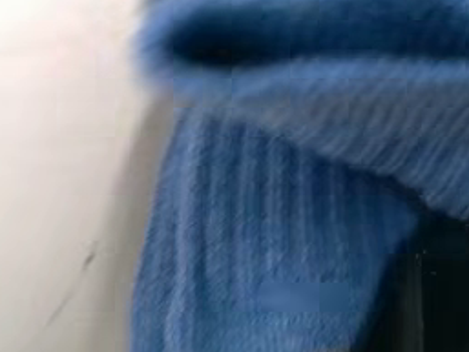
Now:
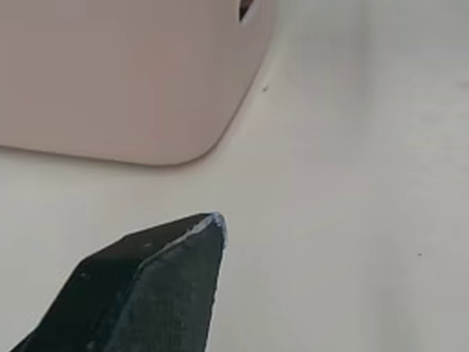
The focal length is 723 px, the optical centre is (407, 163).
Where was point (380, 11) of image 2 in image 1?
out of view
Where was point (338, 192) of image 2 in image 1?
out of view
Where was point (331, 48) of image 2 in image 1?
out of view
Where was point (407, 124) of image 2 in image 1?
out of view
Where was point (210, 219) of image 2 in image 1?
on the gripper
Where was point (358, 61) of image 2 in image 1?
out of view
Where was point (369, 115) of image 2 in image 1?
out of view
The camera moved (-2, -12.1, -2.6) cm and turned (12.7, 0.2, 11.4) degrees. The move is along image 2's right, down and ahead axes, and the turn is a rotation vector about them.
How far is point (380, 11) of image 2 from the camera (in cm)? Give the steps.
Match in image 1: out of view, so can't triangulate
Depth by eye ≈ 45.6 cm
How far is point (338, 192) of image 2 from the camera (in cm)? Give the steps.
Match in image 1: out of view, so can't triangulate
Depth by eye ≈ 32.5 cm
